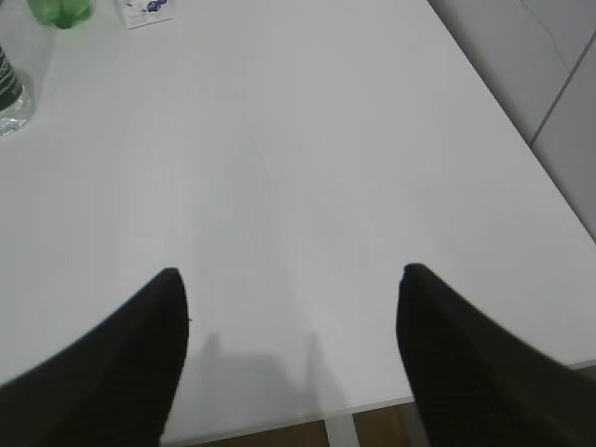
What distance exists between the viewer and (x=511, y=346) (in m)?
0.080

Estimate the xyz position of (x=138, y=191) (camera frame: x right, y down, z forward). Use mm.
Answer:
(-124, -12, 352)

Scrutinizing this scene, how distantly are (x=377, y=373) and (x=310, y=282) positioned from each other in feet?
0.234

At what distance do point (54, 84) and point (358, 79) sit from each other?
0.281 meters

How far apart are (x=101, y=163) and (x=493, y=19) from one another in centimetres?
37.5

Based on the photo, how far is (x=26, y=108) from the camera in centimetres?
38.7

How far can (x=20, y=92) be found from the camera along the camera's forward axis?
377 mm

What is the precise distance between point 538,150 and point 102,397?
0.424 meters

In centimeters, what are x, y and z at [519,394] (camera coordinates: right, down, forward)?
(3.1, 2.7, 6.5)

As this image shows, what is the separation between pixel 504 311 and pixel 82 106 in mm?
376

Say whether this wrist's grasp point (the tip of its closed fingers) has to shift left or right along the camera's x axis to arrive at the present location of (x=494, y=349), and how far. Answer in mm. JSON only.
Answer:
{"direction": "right", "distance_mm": 34}

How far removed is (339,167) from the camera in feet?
1.211

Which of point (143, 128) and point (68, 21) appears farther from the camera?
point (68, 21)

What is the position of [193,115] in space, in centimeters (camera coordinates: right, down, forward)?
(-9.4, -8.0, 40.2)

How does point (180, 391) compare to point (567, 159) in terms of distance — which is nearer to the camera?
point (180, 391)

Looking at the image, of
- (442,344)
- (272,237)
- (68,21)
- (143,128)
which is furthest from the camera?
(68,21)

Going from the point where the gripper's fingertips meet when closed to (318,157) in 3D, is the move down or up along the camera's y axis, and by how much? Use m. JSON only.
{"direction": "up", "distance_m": 0.066}

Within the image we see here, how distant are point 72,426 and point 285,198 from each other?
291 millimetres

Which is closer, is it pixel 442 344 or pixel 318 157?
pixel 442 344

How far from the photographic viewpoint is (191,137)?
0.386 meters

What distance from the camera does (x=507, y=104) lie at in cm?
43.9

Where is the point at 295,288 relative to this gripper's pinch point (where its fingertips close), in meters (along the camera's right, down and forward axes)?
(-0.002, 0.029, 0.186)

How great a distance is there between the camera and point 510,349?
7.9 cm

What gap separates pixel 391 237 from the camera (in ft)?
1.087

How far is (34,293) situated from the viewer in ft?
0.988

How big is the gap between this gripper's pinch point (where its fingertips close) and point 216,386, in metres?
0.175

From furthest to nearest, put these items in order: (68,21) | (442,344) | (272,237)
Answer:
(68,21), (272,237), (442,344)
